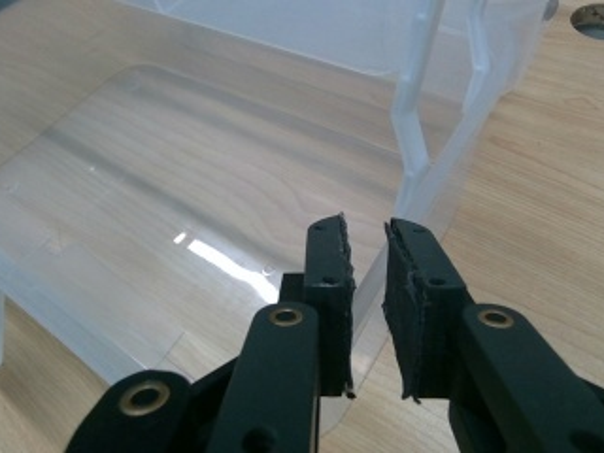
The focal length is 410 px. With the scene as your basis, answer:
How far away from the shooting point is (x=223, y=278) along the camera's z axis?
234mm

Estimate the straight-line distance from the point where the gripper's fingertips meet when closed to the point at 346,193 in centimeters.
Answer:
14.3

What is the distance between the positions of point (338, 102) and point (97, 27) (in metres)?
0.276

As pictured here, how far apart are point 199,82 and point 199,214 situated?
0.134m

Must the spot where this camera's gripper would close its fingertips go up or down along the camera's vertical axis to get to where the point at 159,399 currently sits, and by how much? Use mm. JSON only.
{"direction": "down", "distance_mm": 18}

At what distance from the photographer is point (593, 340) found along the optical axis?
18.1cm

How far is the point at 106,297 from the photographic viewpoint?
0.241 metres

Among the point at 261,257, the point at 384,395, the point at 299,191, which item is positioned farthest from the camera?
the point at 299,191

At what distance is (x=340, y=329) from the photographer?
0.256ft

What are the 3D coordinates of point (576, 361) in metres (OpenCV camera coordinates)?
(0.125, 0.062, 0.178)

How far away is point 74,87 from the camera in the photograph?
36.3 centimetres

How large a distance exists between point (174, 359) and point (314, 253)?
154 mm

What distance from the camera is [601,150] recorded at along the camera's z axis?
23.8cm

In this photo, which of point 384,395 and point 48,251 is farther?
point 48,251

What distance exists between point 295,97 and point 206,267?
0.482ft

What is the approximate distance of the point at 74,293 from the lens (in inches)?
9.68

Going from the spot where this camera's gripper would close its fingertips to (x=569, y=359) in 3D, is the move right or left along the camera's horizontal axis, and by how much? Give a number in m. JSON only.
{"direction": "right", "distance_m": 0.106}

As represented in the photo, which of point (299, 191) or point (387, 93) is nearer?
point (299, 191)

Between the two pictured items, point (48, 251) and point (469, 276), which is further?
point (48, 251)

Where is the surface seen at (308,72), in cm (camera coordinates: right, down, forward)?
(0.6, -12.1, 32.3)

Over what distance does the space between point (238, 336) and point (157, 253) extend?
77 mm

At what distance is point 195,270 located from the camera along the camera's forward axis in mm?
240

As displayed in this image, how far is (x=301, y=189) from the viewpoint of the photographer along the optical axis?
25.9 centimetres

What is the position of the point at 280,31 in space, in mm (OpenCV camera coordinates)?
(-18, -169, 355)

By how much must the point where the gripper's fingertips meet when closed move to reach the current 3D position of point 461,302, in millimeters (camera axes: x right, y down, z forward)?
(13, 8, -37)

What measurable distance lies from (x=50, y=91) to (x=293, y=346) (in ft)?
1.291

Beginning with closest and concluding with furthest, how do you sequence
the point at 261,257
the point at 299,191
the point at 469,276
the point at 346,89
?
the point at 469,276 → the point at 261,257 → the point at 299,191 → the point at 346,89
